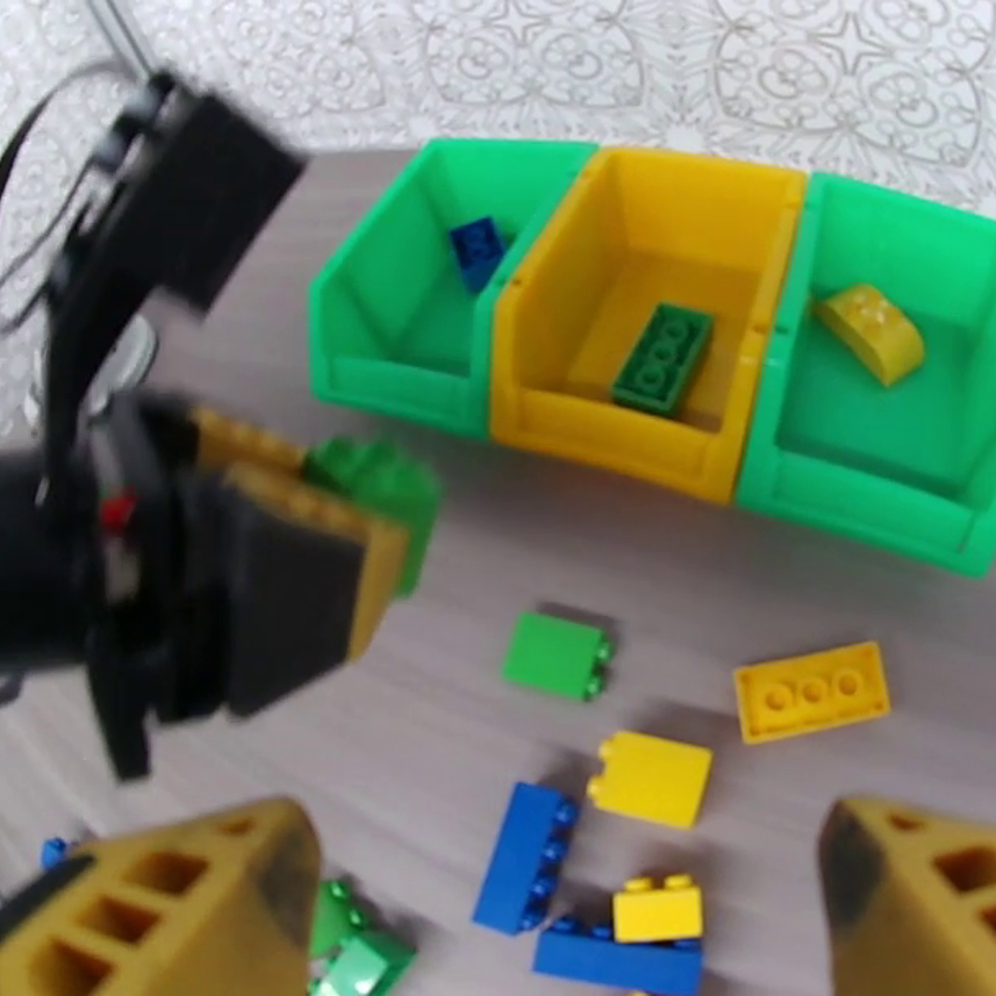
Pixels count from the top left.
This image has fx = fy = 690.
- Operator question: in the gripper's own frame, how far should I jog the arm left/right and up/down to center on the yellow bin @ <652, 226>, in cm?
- In the tool frame, pointing the fingers straight at the yellow bin @ <652, 226> calls for a shift of 4.4 cm to the right and 5.3 cm up.
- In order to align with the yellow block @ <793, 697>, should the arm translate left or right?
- I'd say right.
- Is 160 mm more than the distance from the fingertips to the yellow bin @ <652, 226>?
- nope
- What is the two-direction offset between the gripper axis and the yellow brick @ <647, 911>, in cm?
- Move the gripper 2.4 cm to the right and 15.2 cm down.
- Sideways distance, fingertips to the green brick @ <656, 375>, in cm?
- About 3.7 cm to the right.
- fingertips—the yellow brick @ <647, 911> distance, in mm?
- The yellow brick @ <647, 911> is 169 mm away.
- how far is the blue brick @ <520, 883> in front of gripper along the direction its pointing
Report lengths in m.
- Something like 0.083 m.
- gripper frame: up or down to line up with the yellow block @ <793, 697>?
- It's down.
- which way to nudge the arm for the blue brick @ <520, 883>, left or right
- That's left.
